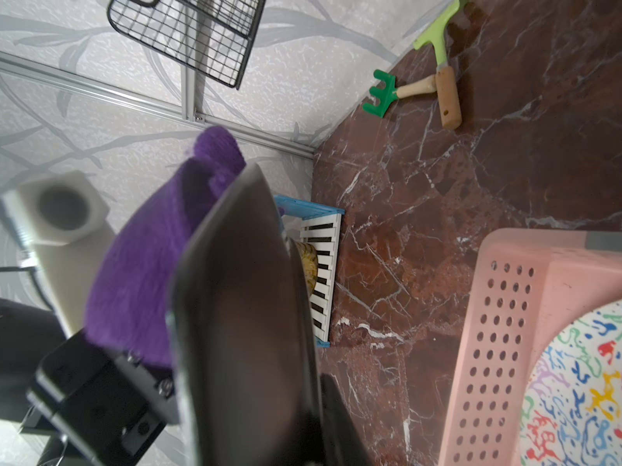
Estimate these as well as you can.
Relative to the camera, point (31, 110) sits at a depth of sixty centimetres.
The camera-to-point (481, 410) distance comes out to twenty-five centimetres.
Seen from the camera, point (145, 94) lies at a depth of sixty-eight centimetres.
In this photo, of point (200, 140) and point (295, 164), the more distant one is point (295, 164).
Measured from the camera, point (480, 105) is thirty-five centimetres away.
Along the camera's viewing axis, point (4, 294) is fifty-four centimetres out.
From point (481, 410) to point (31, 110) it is one hundred one centimetres.
